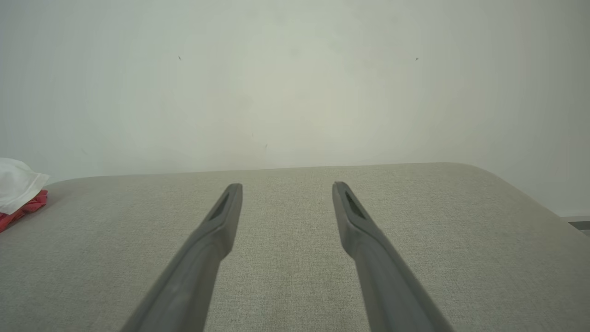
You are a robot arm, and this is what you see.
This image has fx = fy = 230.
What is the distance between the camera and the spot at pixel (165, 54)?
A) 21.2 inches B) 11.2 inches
A)
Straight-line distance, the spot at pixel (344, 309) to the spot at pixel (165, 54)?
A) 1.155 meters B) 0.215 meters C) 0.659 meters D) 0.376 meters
C)
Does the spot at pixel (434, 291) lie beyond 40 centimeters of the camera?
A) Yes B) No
B)
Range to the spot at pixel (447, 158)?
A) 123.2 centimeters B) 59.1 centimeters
B)
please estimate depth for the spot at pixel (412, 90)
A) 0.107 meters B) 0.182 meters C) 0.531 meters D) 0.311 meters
C)
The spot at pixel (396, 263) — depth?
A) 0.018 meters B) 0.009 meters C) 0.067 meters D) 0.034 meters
C)
